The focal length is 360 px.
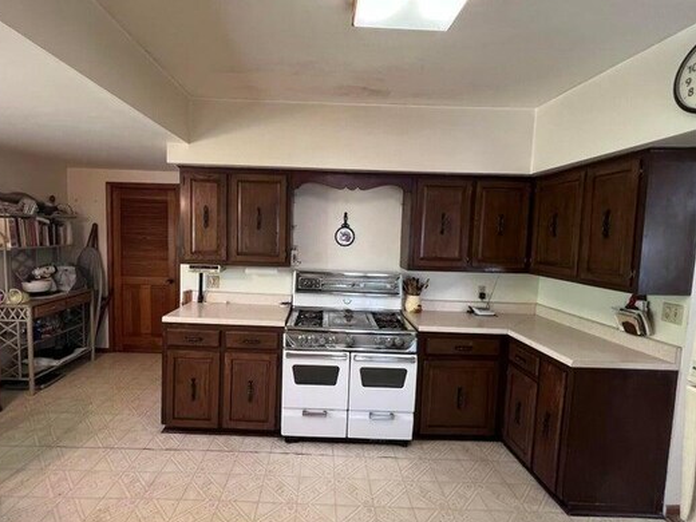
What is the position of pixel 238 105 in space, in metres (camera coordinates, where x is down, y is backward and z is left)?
(-1.19, -2.68, 0.84)

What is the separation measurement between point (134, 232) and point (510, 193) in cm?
400

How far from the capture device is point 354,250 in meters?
3.21

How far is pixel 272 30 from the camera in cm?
171

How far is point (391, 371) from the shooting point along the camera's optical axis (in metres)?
2.65

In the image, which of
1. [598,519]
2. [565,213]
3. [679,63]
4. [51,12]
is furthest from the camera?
[565,213]

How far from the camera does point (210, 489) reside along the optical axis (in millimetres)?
2125

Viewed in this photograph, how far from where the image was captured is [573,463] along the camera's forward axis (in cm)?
220

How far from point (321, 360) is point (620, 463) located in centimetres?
186

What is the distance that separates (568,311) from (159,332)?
13.9 feet

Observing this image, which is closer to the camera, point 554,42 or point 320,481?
point 554,42

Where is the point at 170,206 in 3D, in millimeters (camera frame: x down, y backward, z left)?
(-644, -4107, 2117)

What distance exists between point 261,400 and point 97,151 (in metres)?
2.61

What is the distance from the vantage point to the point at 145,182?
4.03 m

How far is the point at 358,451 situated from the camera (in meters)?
2.63

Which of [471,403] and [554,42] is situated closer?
[554,42]

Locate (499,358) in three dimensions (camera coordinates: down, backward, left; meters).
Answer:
(0.72, -2.78, -1.12)

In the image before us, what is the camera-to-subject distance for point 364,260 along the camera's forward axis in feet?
10.6

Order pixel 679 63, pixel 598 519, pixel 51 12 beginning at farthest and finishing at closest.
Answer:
pixel 598 519 > pixel 679 63 > pixel 51 12

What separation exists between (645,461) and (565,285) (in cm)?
123

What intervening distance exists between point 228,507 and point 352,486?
75cm

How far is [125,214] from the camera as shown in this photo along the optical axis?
406cm

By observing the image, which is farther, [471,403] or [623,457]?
[471,403]
